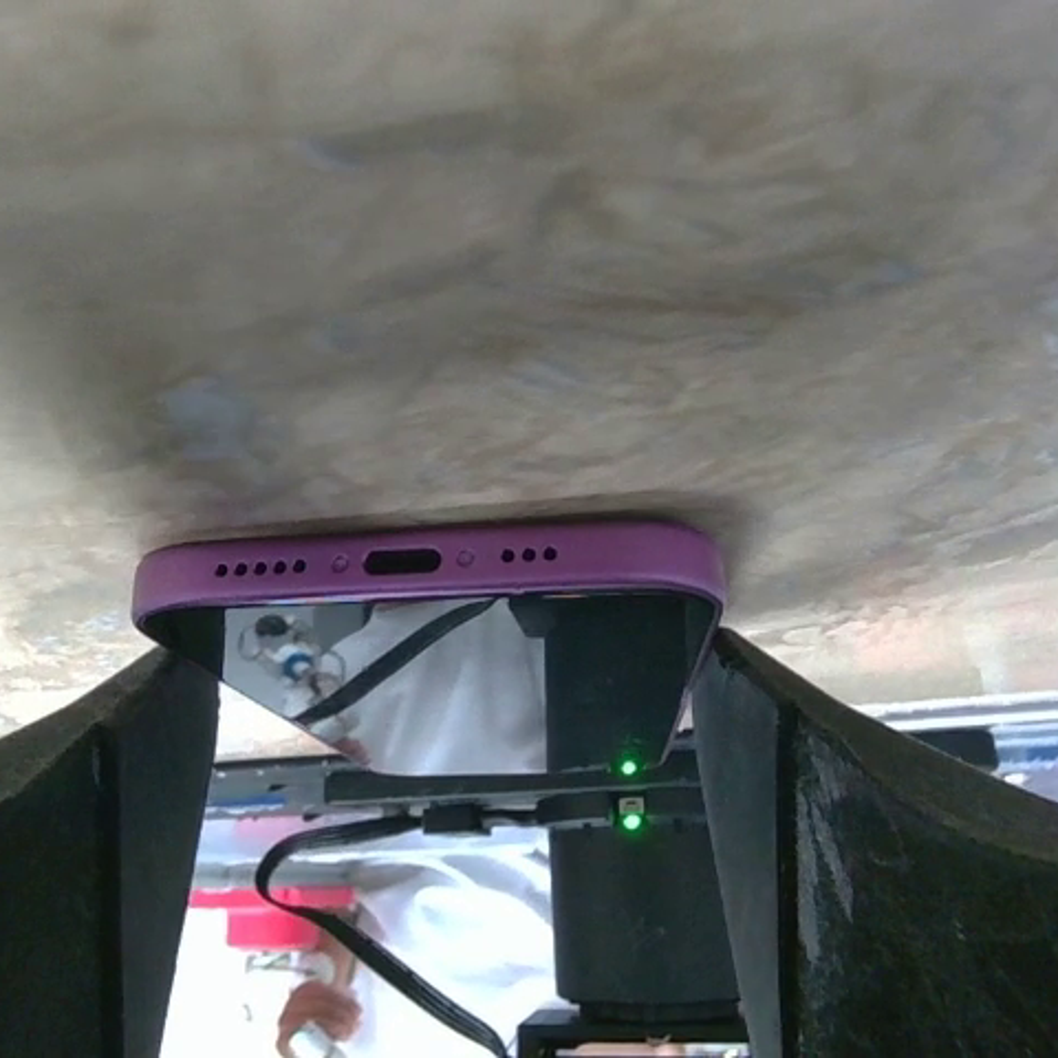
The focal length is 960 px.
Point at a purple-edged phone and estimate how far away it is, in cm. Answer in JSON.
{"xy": [470, 649], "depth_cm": 12.1}
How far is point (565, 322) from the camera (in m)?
0.07
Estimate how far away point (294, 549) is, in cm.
10.9
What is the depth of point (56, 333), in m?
0.07
